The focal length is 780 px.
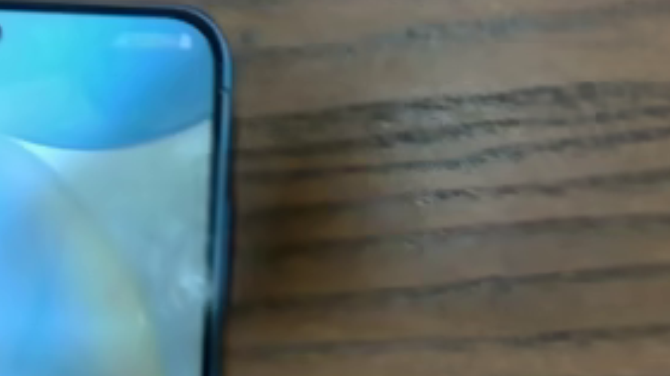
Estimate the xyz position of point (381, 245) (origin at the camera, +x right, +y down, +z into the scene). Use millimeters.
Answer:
(8, 10, 133)

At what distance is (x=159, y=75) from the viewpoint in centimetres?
12.2

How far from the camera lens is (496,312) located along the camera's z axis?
133 millimetres

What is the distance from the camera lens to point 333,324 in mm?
132

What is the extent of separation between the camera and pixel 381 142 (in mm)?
133

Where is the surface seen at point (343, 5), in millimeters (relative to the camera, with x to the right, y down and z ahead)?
(1, -30, 133)

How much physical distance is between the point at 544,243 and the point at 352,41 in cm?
4.7

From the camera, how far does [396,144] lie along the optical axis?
0.133 meters

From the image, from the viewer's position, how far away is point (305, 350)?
132 mm

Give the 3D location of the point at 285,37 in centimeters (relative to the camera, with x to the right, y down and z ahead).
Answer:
(-0.8, -2.5, 13.2)

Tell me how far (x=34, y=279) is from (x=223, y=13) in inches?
2.10

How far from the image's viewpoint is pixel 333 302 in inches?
5.21

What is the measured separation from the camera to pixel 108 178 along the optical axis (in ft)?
0.400

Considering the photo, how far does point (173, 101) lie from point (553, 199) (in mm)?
65

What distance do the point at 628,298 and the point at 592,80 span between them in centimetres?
3.7

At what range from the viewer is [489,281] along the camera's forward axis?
0.133 meters

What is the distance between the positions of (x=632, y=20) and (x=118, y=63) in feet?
0.275

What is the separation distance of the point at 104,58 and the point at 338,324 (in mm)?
58
